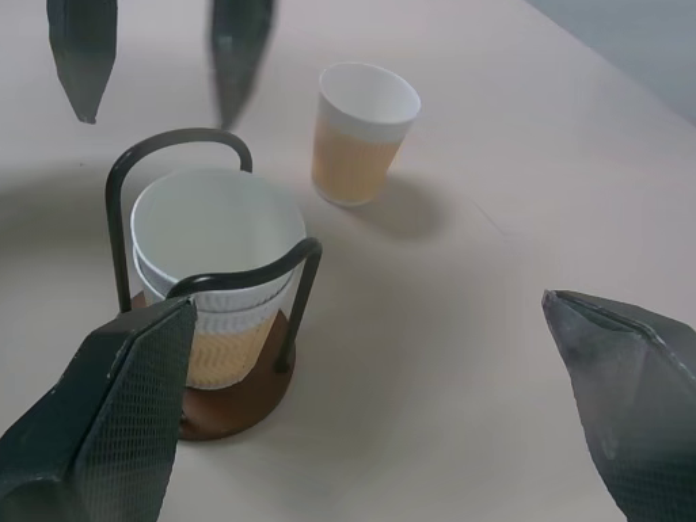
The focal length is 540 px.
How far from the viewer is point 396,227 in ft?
1.349

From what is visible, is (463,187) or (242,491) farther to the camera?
(463,187)

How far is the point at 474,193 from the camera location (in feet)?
1.515

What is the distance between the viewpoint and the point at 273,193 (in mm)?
238

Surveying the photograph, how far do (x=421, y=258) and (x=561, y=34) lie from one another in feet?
1.895

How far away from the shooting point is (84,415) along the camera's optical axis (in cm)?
6.1

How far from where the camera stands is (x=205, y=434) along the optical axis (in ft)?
0.866

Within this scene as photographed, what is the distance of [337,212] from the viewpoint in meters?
0.406

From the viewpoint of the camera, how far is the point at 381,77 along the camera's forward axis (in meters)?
0.393

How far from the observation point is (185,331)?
94mm

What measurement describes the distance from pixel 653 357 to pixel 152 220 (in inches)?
7.35

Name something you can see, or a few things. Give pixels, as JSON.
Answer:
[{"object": "wire cup holder", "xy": [215, 393]}]

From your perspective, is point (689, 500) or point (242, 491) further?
point (242, 491)

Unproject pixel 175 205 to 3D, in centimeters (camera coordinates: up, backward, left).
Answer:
(2.3, -22.1, 7.2)

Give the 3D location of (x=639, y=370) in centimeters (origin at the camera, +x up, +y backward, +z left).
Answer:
(-1.5, -7.5, -4.0)

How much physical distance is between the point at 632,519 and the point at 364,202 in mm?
350

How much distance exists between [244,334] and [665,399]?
18.3 centimetres

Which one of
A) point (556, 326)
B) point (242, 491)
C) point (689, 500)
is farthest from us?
point (242, 491)
